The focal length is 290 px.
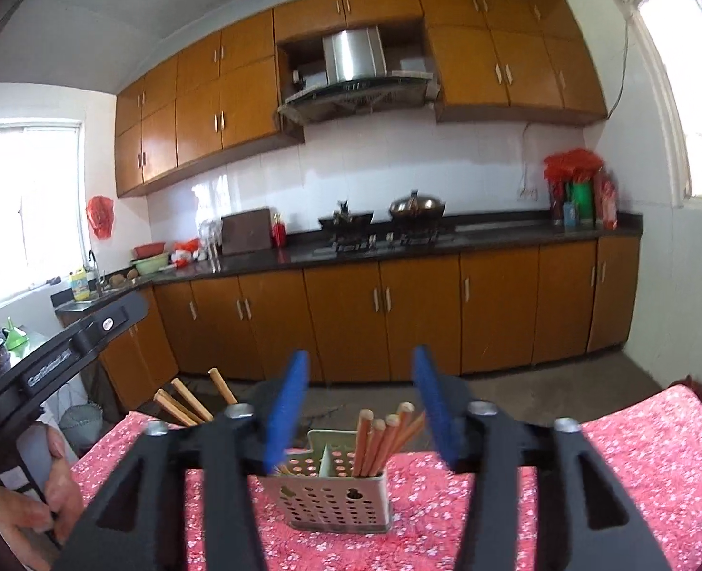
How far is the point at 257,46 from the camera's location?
1.323 meters

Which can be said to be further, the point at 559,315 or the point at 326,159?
the point at 326,159

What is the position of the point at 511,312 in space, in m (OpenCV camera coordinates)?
(0.805, 0.138, 1.321)

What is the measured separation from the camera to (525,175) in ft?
5.279

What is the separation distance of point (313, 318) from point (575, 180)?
178.6 centimetres

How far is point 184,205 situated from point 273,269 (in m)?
1.346

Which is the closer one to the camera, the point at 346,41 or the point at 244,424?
the point at 244,424

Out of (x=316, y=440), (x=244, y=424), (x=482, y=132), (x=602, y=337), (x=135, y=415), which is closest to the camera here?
(x=244, y=424)

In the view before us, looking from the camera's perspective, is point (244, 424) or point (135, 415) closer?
point (244, 424)

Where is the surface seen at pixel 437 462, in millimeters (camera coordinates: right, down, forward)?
(126, 264, 367)

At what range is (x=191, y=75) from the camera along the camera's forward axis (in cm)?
143.8

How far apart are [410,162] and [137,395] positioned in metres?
2.332

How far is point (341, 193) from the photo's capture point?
74.05 inches

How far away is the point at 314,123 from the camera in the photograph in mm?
1767

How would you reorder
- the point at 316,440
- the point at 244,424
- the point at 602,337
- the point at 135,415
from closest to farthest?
the point at 244,424 → the point at 316,440 → the point at 135,415 → the point at 602,337

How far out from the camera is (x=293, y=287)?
4.874ft

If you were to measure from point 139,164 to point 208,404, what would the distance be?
6.010 feet

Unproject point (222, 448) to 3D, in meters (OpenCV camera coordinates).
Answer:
(-0.038, 0.048, 0.071)

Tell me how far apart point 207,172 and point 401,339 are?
1917 mm

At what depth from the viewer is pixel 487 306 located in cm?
133.8

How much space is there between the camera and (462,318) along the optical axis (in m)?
1.378

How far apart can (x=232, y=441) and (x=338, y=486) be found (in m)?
0.214

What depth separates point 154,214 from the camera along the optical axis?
2.231 metres
